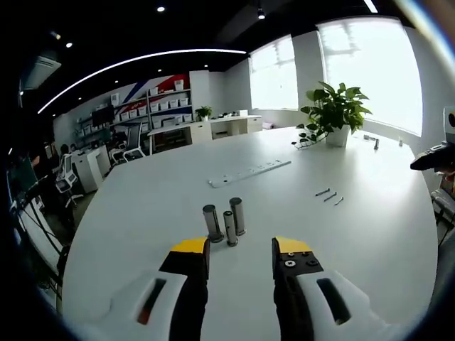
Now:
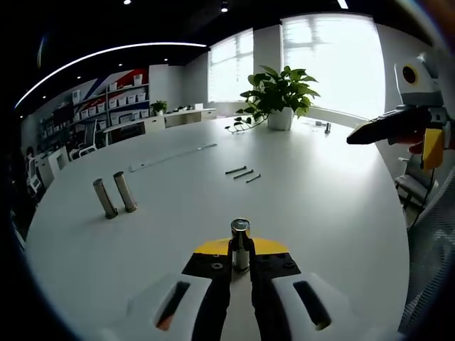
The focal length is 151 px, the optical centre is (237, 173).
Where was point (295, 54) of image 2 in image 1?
[335, 61]
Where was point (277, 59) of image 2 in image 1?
[319, 67]
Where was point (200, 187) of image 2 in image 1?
[299, 209]
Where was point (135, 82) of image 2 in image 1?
[176, 87]
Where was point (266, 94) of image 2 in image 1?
[326, 111]
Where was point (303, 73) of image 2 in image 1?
[358, 91]
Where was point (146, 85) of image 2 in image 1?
[187, 90]
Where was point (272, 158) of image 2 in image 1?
[344, 180]
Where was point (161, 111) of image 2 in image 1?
[206, 116]
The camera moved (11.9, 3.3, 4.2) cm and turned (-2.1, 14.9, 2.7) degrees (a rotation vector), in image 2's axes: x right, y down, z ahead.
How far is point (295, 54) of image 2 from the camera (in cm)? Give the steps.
In image 1: (335, 61)
Lens distortion: too large to triangulate
Estimated depth ≈ 184.7 cm
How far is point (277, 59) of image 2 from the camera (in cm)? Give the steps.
In image 1: (319, 67)
Lens distortion: too large to triangulate
Estimated depth ≈ 207.2 cm
